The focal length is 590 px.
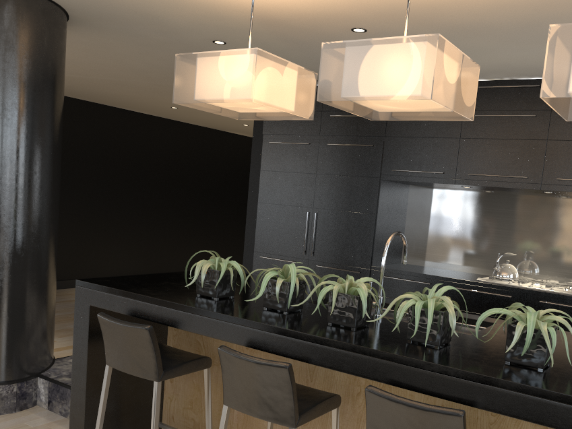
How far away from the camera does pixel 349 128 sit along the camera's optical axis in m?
5.82

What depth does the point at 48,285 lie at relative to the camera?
4.21 metres

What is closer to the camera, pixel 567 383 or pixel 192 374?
pixel 567 383

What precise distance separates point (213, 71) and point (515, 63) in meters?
2.52

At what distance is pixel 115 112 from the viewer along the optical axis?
9.28 metres

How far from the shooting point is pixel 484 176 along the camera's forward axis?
16.6 feet

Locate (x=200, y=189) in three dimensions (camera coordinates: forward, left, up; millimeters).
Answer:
(10921, 1548, 442)

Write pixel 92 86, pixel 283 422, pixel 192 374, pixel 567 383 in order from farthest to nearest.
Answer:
pixel 92 86 > pixel 192 374 > pixel 283 422 > pixel 567 383

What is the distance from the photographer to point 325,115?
5971 millimetres

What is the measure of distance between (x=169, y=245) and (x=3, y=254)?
6517mm

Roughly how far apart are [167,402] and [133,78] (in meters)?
4.14

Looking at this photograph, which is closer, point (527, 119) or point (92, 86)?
point (527, 119)

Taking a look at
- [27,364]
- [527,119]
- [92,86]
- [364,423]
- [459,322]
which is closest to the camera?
[364,423]

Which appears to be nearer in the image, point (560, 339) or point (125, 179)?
point (560, 339)

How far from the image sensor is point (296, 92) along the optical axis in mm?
3214

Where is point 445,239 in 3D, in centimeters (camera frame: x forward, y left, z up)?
(594, -160, -25)

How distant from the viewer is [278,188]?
6.27 metres

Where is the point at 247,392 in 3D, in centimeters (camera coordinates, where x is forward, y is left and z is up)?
(243, 16, -74)

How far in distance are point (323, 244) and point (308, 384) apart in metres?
2.98

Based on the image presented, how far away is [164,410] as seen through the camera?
11.9 ft

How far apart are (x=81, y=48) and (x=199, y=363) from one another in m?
3.54

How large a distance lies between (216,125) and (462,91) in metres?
8.17

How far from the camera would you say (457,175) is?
204 inches
